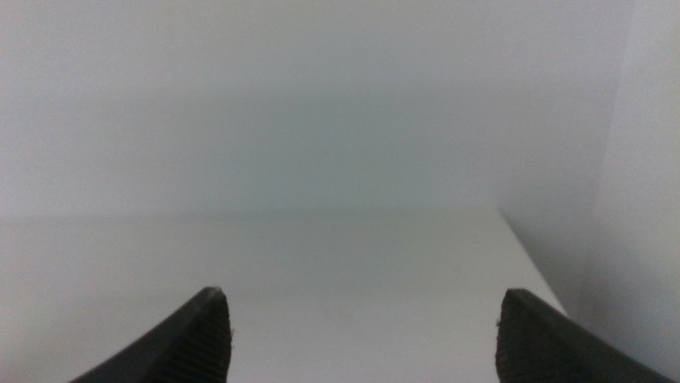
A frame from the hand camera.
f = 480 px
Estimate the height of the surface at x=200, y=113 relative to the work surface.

0.157 m

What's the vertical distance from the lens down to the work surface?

0.300 m

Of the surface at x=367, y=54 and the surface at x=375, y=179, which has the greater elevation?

the surface at x=367, y=54

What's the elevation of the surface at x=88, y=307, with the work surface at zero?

0.000 m

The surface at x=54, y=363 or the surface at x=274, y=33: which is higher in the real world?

the surface at x=274, y=33

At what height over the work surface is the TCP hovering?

0.226 m

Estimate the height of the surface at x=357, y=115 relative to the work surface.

0.151 m

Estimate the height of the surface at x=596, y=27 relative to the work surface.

0.257 m

